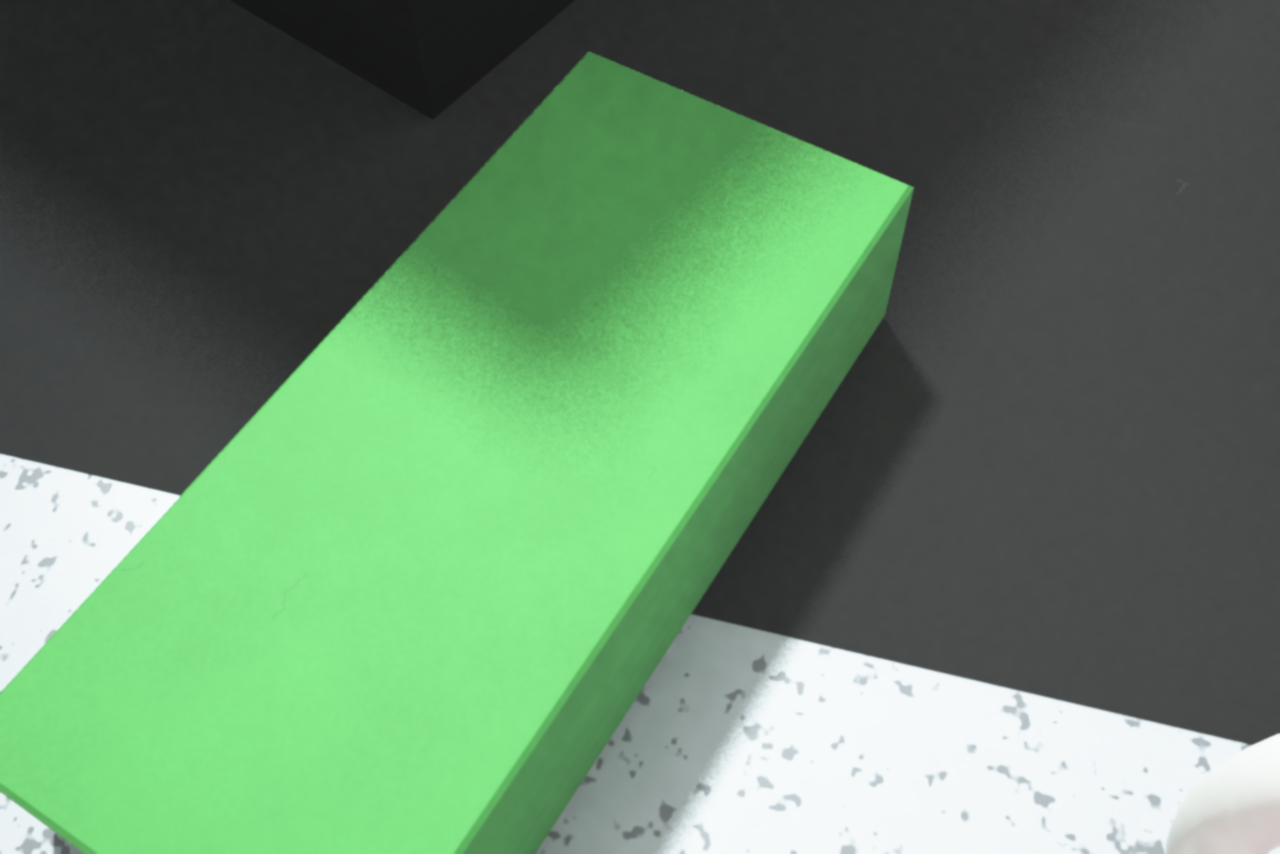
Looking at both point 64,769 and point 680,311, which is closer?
point 64,769

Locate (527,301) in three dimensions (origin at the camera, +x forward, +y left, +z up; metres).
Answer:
(0.214, 0.018, 0.020)

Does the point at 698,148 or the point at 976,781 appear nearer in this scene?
the point at 976,781

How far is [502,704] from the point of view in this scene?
177 millimetres

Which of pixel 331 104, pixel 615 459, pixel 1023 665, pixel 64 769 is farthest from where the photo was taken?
pixel 331 104

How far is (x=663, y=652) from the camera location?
21.8 cm

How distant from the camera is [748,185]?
0.227m

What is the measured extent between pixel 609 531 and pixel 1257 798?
90 millimetres

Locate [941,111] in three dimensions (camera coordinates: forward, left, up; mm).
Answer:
(288, -65, 68)

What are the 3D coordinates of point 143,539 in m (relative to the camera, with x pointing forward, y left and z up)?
(0.192, 0.071, -0.016)

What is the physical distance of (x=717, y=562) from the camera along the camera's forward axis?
0.734 feet

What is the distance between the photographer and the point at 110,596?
18.7 centimetres

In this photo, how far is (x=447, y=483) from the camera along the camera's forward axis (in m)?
0.196

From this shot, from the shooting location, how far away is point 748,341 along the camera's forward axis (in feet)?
0.686

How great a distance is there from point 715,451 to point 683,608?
0.105 feet

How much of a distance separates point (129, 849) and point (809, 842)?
0.321ft

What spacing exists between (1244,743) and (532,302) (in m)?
0.133

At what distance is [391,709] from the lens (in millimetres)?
177

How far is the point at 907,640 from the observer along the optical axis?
0.726 ft

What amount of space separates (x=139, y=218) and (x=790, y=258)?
14.1 centimetres

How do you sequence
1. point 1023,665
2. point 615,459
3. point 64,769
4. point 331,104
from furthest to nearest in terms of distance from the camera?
point 331,104 > point 1023,665 > point 615,459 > point 64,769

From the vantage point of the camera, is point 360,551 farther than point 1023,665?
No
